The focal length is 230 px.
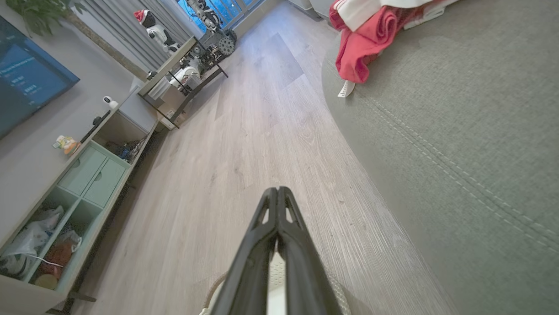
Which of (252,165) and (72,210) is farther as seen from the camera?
(72,210)

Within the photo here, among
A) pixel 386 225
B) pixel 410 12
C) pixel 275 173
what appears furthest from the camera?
pixel 275 173

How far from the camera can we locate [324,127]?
2.966 ft

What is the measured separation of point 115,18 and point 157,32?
83.7 cm

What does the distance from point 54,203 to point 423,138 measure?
1.891 m

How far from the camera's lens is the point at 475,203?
0.176 m

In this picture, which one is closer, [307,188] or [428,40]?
[428,40]

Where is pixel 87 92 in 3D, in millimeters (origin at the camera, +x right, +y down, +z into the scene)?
(-1990, -671, 2296)

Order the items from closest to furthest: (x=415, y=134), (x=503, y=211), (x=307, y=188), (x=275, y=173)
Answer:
(x=503, y=211) < (x=415, y=134) < (x=307, y=188) < (x=275, y=173)

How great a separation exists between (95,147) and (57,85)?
998 millimetres

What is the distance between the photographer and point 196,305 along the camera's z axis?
29.10 inches

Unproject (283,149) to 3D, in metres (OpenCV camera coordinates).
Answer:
(0.016, -0.034, 0.981)

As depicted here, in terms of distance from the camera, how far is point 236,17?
349.8 centimetres

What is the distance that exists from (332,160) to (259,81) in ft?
3.744

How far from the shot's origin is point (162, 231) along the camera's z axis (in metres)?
1.186

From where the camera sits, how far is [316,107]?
102.5 centimetres

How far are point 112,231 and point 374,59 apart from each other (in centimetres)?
207.6

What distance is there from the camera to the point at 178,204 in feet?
4.162

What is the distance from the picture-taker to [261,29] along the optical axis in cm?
279.8

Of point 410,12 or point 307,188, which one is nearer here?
point 410,12

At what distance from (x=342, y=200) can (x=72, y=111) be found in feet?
8.526

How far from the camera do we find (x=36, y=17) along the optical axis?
2.183 m

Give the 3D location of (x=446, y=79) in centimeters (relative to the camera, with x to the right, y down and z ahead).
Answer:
(16.6, -7.7, 22.7)
